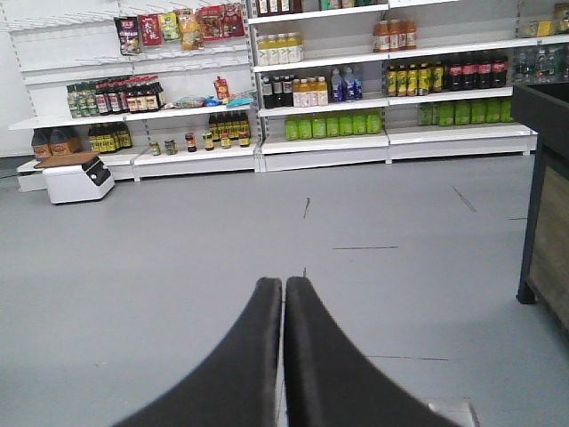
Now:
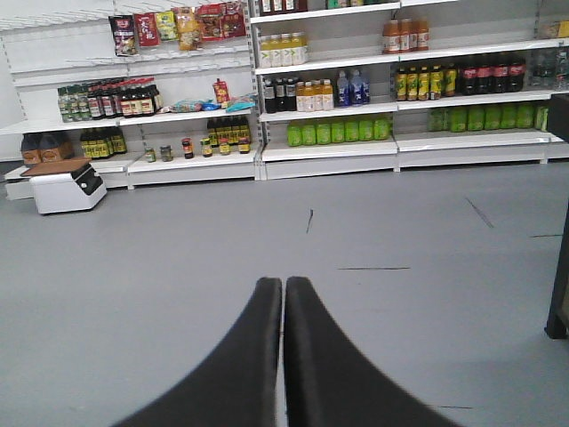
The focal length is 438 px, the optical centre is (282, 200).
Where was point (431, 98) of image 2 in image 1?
[420, 94]
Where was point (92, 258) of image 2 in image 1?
[105, 243]
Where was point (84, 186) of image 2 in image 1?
[93, 177]
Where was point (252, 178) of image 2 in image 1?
[252, 170]
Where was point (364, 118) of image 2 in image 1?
[358, 113]
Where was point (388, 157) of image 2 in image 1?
[380, 149]
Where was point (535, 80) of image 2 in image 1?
[518, 77]
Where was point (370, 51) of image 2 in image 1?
[361, 49]
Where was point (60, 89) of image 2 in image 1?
[68, 86]
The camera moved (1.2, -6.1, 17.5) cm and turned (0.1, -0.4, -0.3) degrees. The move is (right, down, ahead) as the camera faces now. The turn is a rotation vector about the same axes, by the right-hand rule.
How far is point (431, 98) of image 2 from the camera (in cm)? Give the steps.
In image 1: (420, 94)
Lens distortion: small
Corrected for the turn = (420, 94) rotated by (-0.1, 0.4, 0.3) degrees = (424, 95)
Shift in x = 424 - 431 = -7 px, too small to triangulate
Depth: about 283.1 cm
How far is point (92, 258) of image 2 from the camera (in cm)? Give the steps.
In image 1: (105, 243)
Lens distortion: small
Corrected for the turn = (105, 243) rotated by (-0.1, 0.4, 0.3) degrees = (108, 243)
Shift in x = 108 - 92 = 16 px
Pixels from centre = 108 - 282 = -174 px
Depth = (focal length * move right - pixels from centre * move ahead) / shift = (438 * 1.2 - (-174) * 17.5) / 16 = (525.6 - (-3045)) / 16 = 3570.6 / 16 = 223.2 cm
